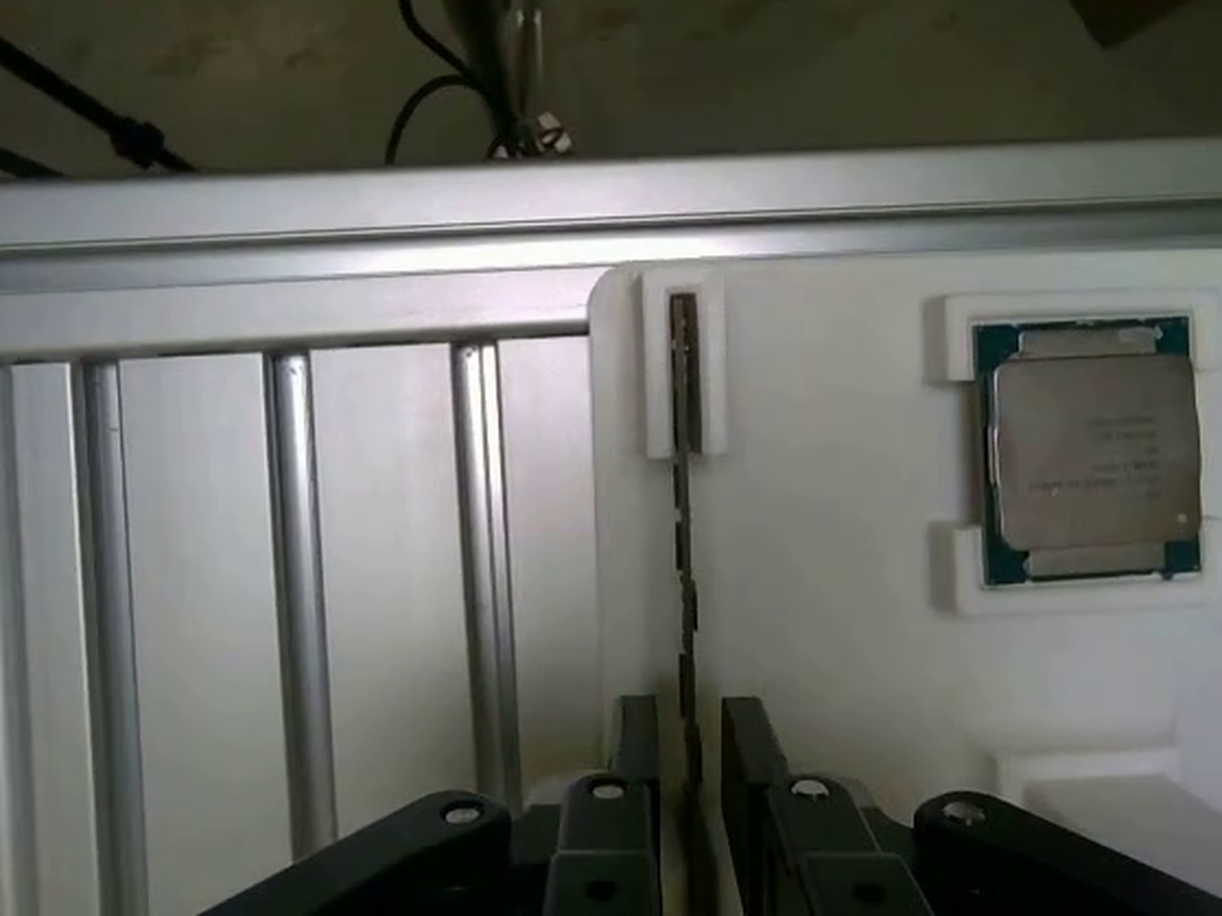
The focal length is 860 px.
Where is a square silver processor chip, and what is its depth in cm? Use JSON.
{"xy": [1098, 455], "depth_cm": 17.0}
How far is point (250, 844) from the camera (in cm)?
18.0
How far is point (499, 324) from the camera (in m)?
0.184
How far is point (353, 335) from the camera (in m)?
0.182
